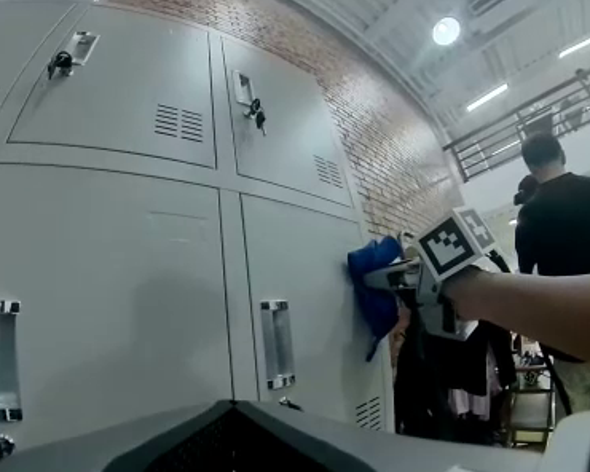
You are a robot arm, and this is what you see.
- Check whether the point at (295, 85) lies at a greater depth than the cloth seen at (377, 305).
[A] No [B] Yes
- B
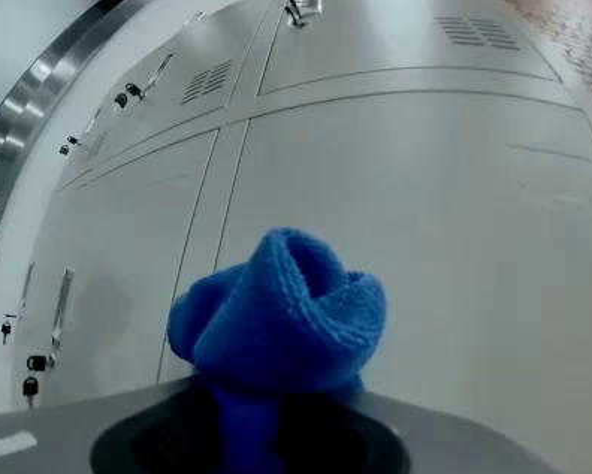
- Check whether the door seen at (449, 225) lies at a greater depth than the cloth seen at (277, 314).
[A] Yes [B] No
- A
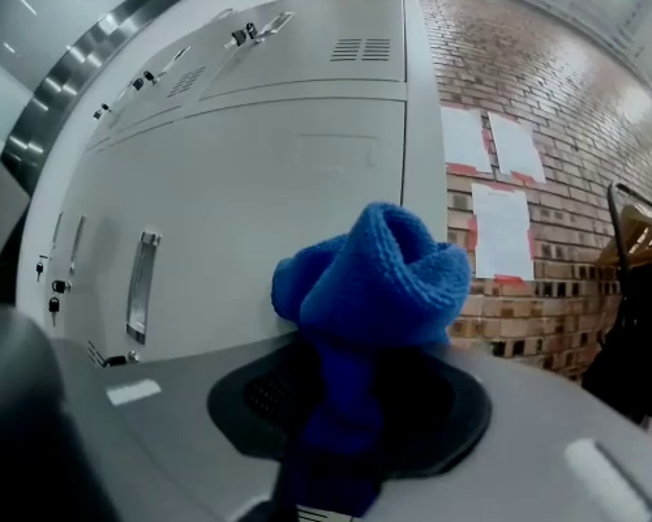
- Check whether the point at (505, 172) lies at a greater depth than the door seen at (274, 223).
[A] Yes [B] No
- A
